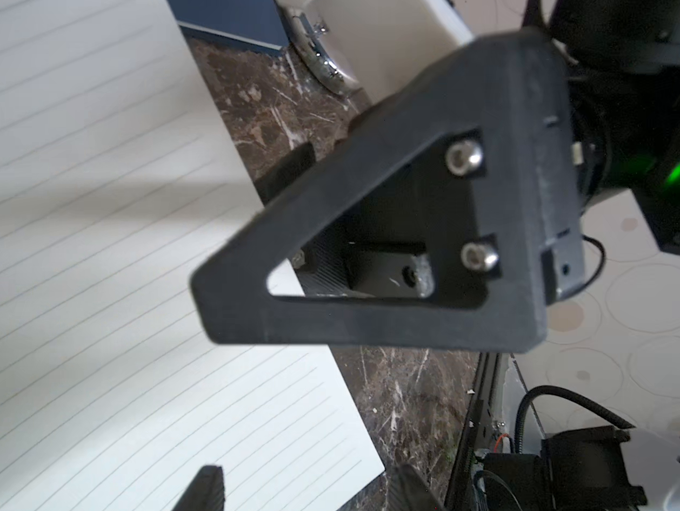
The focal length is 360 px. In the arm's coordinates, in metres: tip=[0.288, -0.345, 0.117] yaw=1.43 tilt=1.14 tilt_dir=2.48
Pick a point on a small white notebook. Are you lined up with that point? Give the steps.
Small white notebook: pixel (18, 178)
Where the gripper would land if it went straight down: (131, 475)
Error right in the image ~ -0.071 m
Error up in the image ~ 0.104 m
Image right, in the arm's axes = (cos(yaw), sin(yaw)) = (cos(1.43), sin(1.43)) = (0.140, 0.990)
Image up, in the arm's axes = (-sin(yaw), cos(yaw)) = (-0.990, 0.140)
Move = error right * image right + error up * image up = -0.071 * (0.140, 0.990) + 0.104 * (-0.990, 0.140) = (-0.113, -0.056) m
New position = tip + move = (0.288, -0.345) + (-0.113, -0.056) = (0.175, -0.401) m
Length of the move = sqrt((-0.113)**2 + (-0.056)**2) = 0.126 m
Lined up (within 0.02 m)? 0.126 >= 0.02, so no
